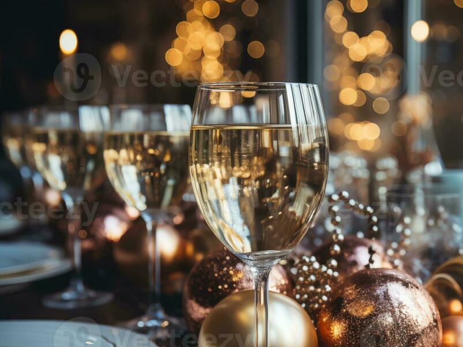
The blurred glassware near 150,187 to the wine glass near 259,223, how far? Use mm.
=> ~284mm.
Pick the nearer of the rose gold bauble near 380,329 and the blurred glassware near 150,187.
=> The rose gold bauble.
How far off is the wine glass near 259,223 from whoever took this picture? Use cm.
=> ~58.2cm.
